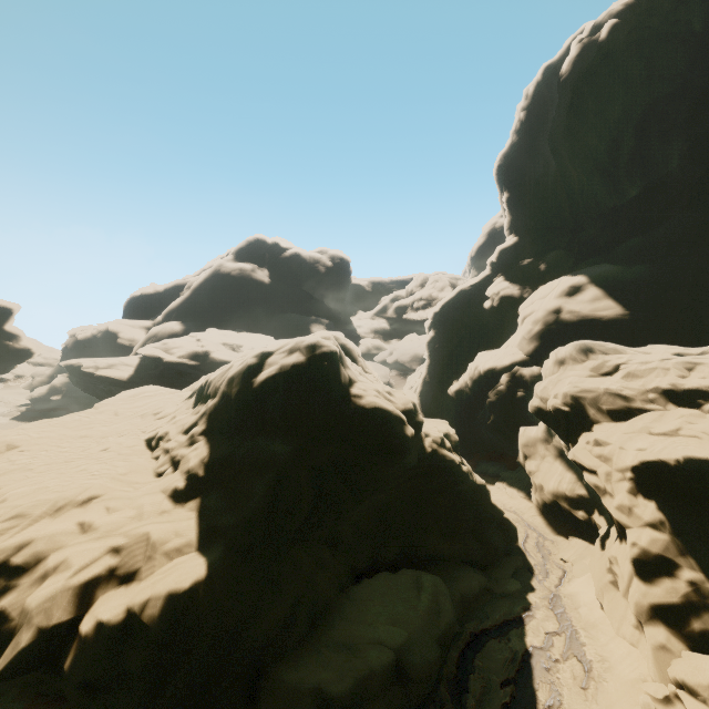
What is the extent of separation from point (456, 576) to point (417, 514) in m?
2.93

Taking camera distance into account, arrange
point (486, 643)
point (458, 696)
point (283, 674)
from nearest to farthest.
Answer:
point (283, 674)
point (458, 696)
point (486, 643)

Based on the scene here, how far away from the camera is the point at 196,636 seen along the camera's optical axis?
8266 mm

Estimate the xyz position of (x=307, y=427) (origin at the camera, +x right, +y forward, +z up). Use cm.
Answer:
(-153, 1148, -235)

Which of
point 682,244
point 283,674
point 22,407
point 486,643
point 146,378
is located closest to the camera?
point 283,674

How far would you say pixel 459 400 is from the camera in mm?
37219

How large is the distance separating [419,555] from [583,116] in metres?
40.4

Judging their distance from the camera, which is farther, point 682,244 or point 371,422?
point 682,244

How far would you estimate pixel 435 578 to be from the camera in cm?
1356

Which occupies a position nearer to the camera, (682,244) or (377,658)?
(377,658)

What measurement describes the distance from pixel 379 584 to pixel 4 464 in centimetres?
1511

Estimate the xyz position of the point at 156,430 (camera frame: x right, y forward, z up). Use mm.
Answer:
(-8537, 15305, -3276)

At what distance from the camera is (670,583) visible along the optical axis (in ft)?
37.4

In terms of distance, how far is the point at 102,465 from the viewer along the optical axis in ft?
40.5

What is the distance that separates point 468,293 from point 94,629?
42539 millimetres

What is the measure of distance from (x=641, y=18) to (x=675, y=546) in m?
41.7

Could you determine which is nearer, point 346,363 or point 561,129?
point 346,363

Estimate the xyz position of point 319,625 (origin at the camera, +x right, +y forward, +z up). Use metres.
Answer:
(-1.09, 11.08, -8.46)

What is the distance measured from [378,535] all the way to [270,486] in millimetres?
7620

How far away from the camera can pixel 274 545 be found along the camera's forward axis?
36.4ft

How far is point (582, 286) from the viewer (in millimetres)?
29844

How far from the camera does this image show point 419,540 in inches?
639

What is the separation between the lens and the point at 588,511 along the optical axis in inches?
784
